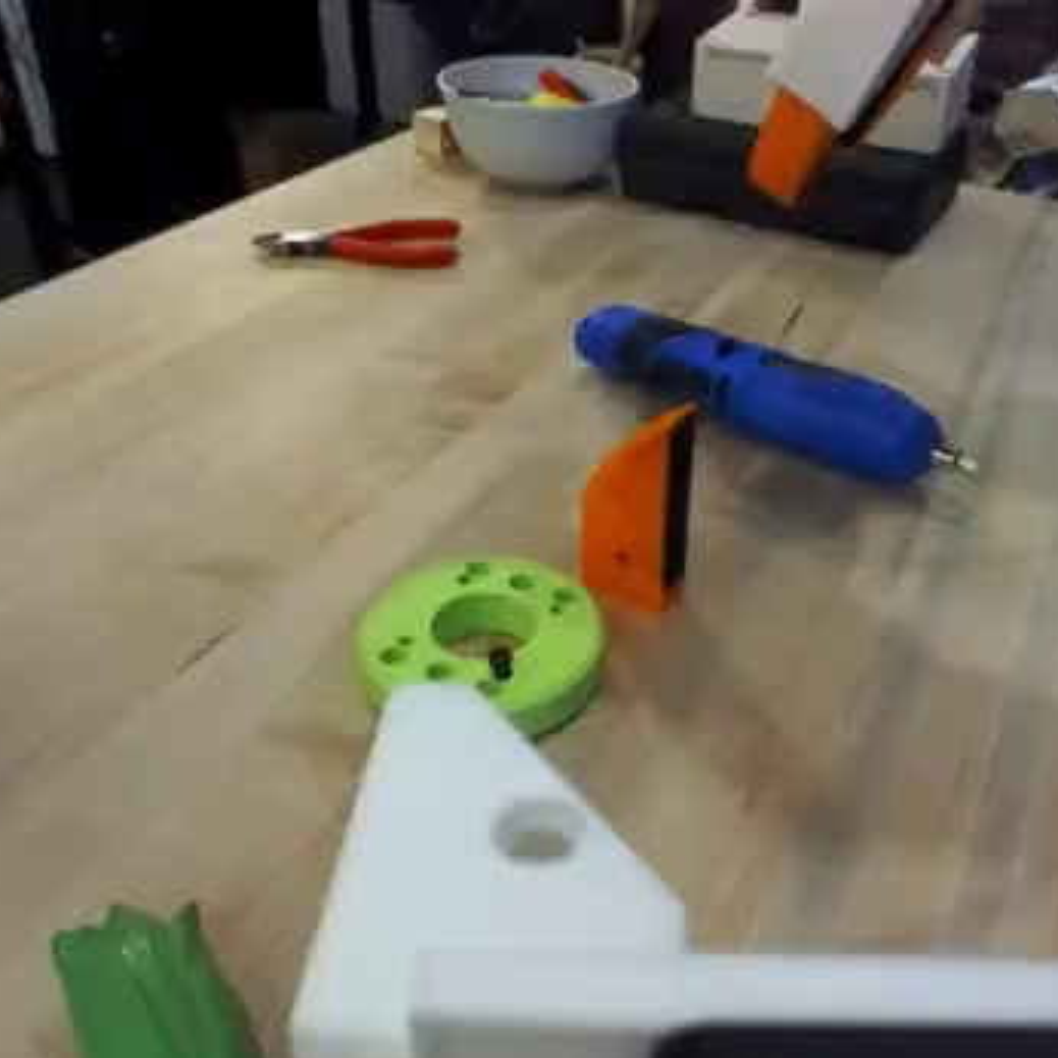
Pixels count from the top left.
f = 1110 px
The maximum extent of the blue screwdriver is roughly 219 mm.
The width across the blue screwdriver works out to 42 mm.
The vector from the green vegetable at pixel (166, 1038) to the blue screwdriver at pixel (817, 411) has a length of 371 mm.
